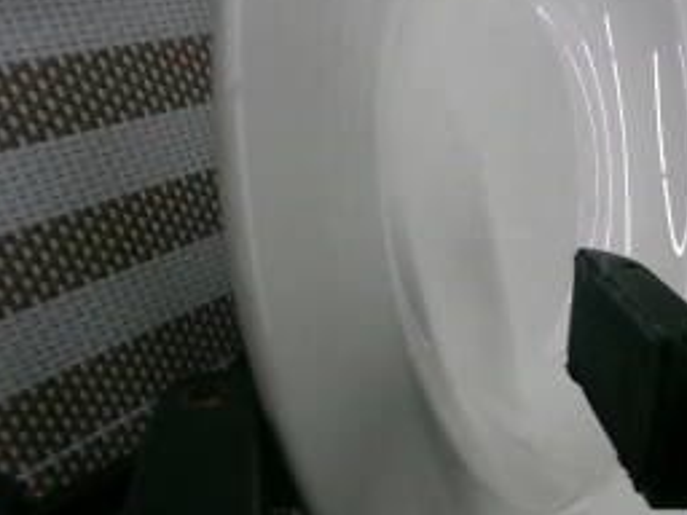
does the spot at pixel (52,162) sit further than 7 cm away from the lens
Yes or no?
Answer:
Yes.
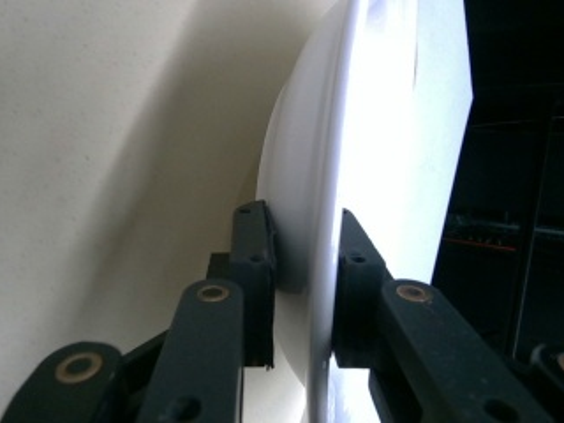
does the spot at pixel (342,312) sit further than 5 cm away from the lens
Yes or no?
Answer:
Yes.
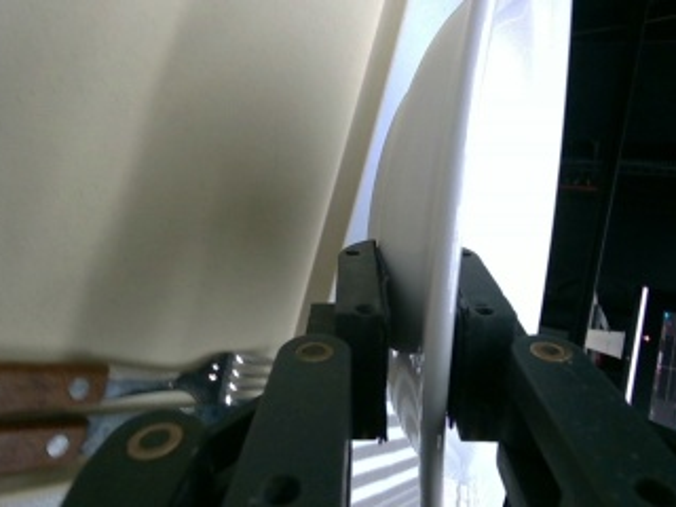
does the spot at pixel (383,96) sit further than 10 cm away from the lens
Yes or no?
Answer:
Yes.
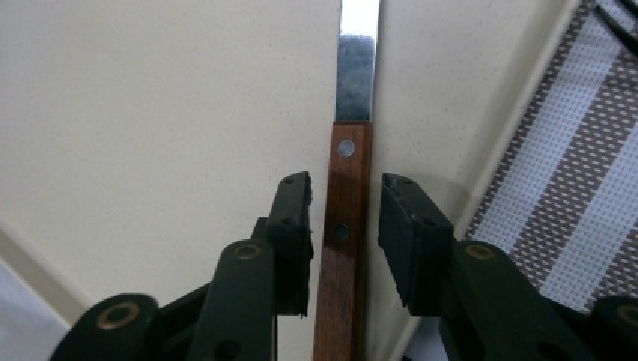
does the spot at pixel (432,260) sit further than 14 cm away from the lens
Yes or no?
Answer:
No.
